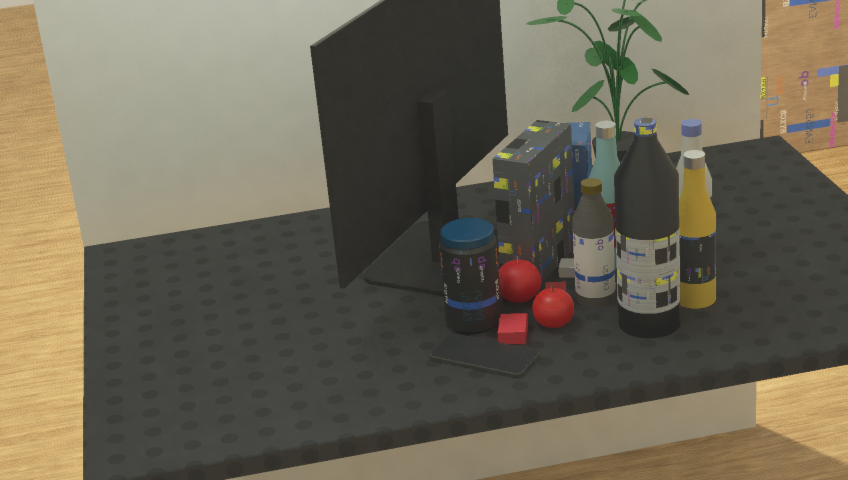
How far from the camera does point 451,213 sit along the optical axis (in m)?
2.361

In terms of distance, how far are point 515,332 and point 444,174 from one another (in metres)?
0.311

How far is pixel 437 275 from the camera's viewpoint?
233.6 centimetres

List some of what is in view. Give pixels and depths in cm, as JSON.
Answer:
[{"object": "jar", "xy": [470, 275], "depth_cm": 213.5}, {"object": "box", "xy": [535, 196], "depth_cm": 223.6}]

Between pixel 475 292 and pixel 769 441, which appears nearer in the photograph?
pixel 475 292

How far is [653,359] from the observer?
6.818 feet

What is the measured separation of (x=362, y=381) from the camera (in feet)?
6.860

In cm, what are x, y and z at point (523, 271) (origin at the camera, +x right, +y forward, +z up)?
(14.7, 222.3, -4.6)

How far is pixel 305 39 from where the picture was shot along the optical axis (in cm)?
260.7

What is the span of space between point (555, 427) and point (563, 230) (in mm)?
806

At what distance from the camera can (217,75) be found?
2603 mm

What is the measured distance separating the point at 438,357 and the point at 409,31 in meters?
0.481

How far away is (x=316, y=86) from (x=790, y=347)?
29.12 inches

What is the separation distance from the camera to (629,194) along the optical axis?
2042 mm

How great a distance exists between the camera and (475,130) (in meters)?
2.467

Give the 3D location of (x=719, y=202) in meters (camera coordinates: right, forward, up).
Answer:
(0.491, 2.508, 0.062)

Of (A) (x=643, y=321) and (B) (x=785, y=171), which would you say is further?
(B) (x=785, y=171)

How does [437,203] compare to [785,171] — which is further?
[785,171]
